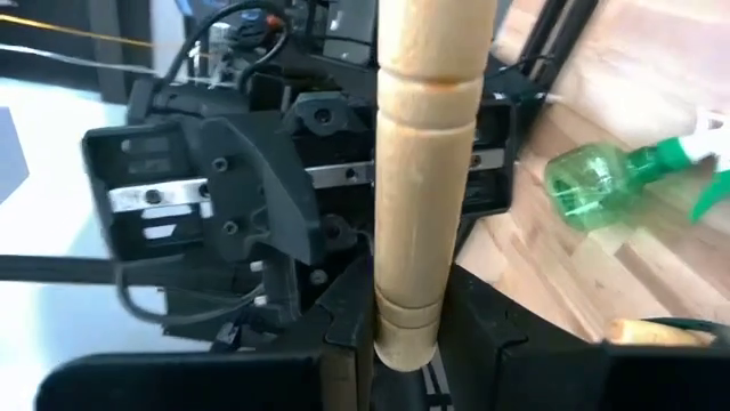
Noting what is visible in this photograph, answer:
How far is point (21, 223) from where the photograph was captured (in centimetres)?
152.3

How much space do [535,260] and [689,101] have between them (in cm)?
25.0

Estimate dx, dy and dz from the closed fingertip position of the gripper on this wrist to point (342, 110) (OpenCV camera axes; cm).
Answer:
(-2.2, -5.7, 4.2)

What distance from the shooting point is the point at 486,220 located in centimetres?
61.5

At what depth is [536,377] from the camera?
0.049 metres

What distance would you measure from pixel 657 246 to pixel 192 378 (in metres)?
0.437

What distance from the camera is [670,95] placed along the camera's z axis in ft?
1.168

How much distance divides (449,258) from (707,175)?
1.213ft

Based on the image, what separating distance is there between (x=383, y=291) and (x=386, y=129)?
38 mm

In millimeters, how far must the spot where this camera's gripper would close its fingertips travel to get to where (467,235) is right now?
571

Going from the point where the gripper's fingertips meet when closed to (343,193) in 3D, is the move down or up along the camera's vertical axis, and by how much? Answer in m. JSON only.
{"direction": "up", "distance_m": 0.023}

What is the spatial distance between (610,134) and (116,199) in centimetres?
46.4

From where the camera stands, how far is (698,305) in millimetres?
319

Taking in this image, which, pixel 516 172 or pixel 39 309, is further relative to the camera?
pixel 39 309

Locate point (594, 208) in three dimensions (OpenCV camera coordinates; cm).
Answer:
(22.9, 0.4, 37.6)

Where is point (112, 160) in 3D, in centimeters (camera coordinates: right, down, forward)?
(-10.0, -1.7, 14.0)

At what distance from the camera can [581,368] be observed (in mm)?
40

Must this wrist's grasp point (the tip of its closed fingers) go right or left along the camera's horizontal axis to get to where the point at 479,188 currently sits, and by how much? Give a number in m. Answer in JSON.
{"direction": "right", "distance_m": 0.042}

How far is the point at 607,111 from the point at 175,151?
45.2 cm

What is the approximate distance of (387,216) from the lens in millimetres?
74

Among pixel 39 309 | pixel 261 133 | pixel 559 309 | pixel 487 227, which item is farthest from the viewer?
pixel 39 309

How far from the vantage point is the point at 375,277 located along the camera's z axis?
8.6 centimetres

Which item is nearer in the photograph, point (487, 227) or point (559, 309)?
point (559, 309)

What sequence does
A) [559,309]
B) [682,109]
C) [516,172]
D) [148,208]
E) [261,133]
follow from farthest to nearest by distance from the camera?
[516,172] > [559,309] > [682,109] > [148,208] > [261,133]

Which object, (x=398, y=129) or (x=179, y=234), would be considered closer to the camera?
(x=398, y=129)

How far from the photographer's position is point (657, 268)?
0.353 m

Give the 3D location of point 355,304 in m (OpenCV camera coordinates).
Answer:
(-0.003, 0.020, 0.073)
